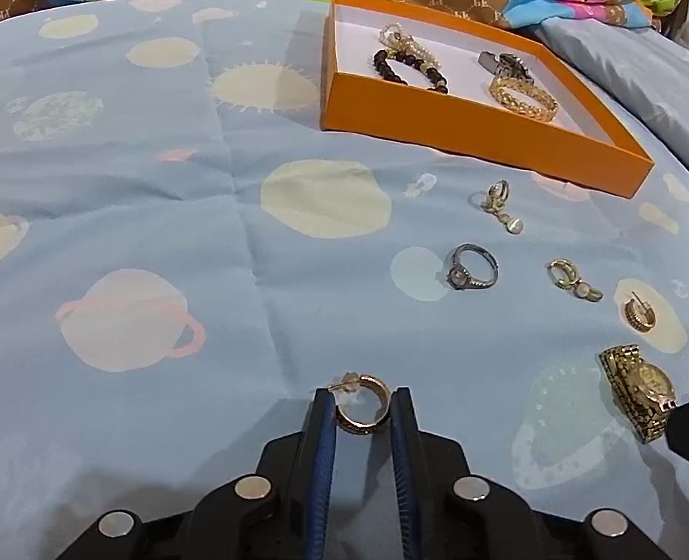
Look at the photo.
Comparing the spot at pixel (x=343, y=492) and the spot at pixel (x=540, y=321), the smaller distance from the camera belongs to the spot at pixel (x=343, y=492).
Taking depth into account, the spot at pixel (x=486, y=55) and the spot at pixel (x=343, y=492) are 0.369 metres apart.
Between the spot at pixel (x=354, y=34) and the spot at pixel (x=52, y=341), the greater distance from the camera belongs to the spot at pixel (x=354, y=34).
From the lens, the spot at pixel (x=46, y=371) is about 0.114 metres away.
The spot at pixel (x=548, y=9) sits 0.473 metres from the camera.
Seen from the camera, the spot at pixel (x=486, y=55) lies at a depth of 0.349 metres.
